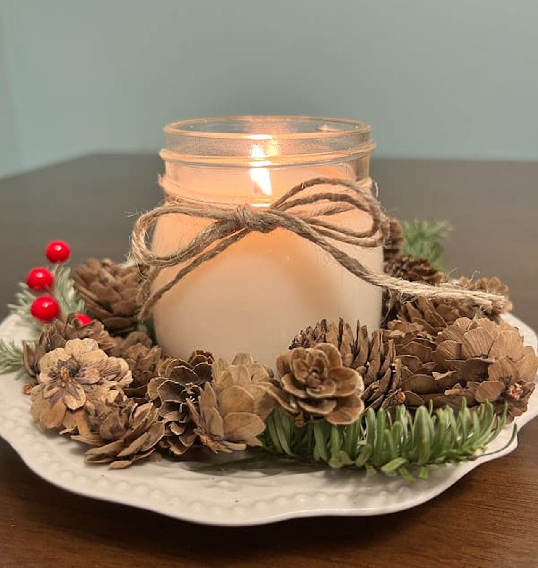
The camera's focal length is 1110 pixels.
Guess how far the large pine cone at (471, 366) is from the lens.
34.9 cm.

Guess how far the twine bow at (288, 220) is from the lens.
35.6 cm.

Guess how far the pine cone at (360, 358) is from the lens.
34.3 cm.

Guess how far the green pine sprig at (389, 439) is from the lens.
32.2 cm.

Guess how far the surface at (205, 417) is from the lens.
33.7 cm.

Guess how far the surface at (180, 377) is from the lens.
35.4 cm.

